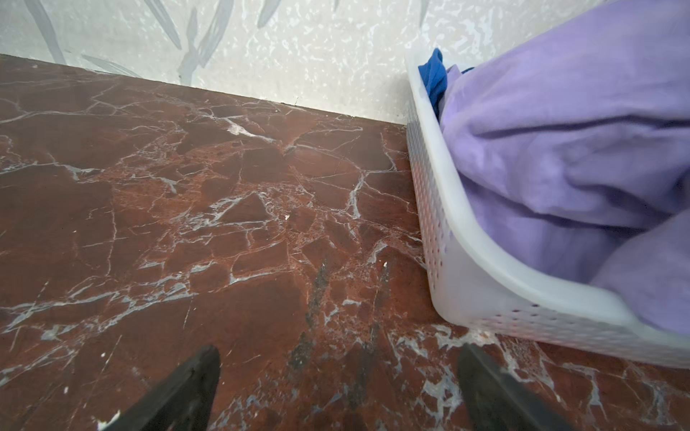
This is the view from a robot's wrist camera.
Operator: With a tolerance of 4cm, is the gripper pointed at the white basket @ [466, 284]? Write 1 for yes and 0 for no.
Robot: 0
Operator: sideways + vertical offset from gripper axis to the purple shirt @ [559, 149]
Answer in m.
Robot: 0.106m to the right / 0.063m up
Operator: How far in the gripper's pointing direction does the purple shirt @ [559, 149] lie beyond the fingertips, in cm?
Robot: 5.2cm
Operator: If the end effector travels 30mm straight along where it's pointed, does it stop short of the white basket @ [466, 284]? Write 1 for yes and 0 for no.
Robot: 1
